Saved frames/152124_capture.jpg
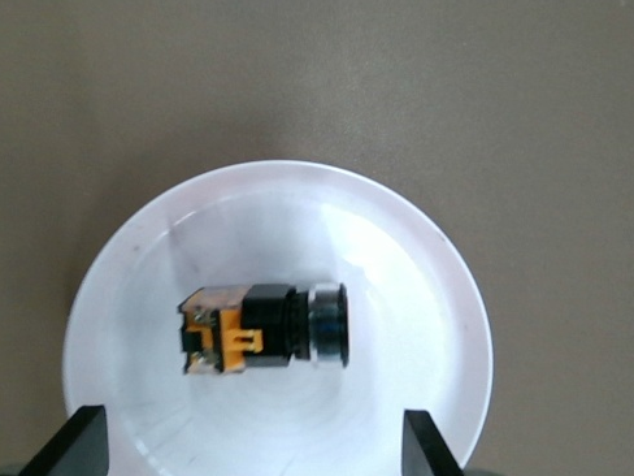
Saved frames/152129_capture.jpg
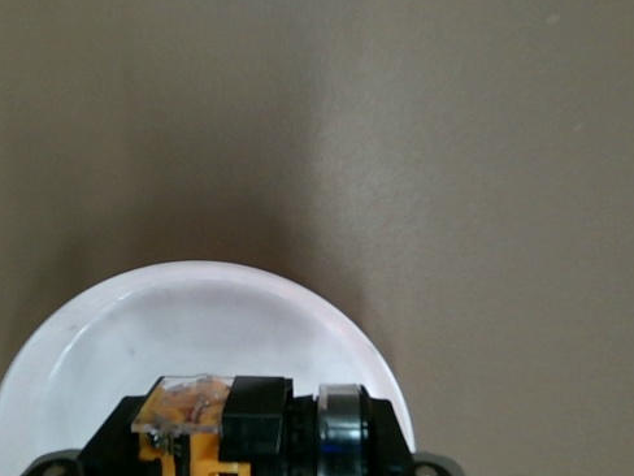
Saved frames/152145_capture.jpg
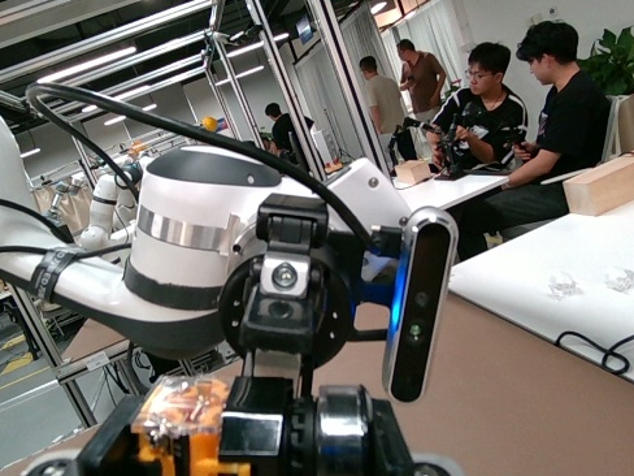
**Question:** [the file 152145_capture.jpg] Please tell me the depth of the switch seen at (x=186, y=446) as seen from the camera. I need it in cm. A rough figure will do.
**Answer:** 13 cm

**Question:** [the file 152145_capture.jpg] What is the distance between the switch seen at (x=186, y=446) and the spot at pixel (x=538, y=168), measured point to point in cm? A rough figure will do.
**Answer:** 241 cm

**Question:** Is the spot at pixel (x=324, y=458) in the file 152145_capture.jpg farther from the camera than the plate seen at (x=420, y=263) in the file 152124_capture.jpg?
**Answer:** No

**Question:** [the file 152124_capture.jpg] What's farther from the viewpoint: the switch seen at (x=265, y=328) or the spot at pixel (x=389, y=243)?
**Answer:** The spot at pixel (x=389, y=243)

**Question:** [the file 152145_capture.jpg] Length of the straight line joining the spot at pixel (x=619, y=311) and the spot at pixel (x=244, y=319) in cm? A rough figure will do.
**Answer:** 90 cm

